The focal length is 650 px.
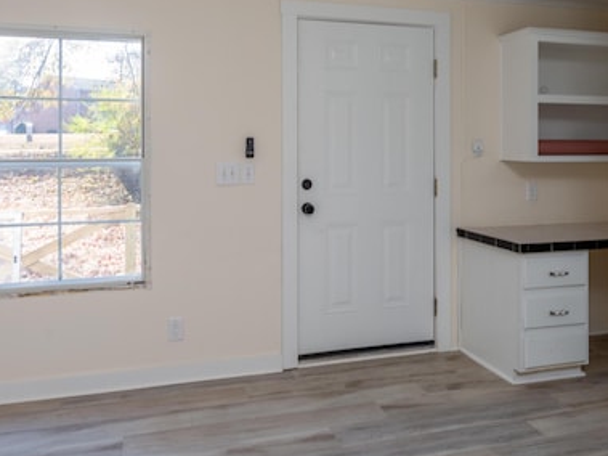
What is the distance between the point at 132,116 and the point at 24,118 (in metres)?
0.49

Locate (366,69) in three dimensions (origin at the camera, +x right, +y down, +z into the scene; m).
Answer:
(0.37, -0.92, 3.73)

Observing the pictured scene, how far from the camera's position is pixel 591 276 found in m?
4.19

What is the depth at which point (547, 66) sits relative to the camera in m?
4.02

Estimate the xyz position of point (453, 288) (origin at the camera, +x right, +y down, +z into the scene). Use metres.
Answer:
(0.93, 0.37, 3.94)

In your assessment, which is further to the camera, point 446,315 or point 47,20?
point 446,315

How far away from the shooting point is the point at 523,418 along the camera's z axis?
2878mm

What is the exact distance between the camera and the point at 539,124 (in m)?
4.03

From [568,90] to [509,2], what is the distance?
698 mm

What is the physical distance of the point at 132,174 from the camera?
3.52m

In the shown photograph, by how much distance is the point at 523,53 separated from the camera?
364 centimetres

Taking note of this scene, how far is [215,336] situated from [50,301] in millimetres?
840

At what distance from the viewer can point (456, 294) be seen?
12.9 ft

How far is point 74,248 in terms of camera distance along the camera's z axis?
349 cm

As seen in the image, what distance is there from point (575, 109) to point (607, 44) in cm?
52

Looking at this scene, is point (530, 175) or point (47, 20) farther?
point (530, 175)

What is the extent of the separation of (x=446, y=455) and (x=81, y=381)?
193cm

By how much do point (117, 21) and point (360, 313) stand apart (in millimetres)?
2055

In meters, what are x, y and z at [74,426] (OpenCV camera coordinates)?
(-1.01, 0.88, 3.05)

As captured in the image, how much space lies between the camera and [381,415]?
3.00 m
